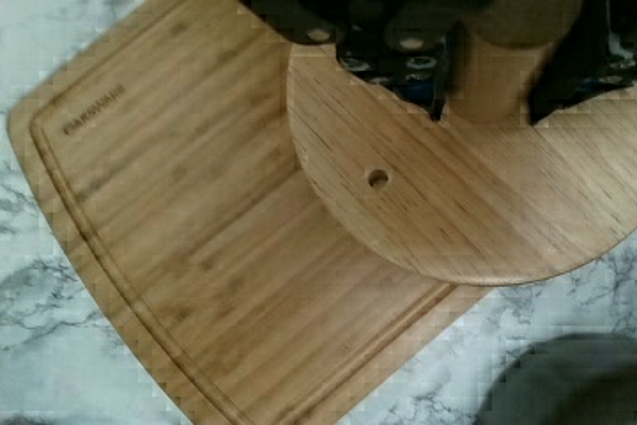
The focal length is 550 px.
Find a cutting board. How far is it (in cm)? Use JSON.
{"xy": [268, 317], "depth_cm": 34.3}
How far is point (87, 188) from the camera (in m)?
0.363
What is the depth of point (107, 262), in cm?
35.5
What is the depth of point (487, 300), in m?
0.357
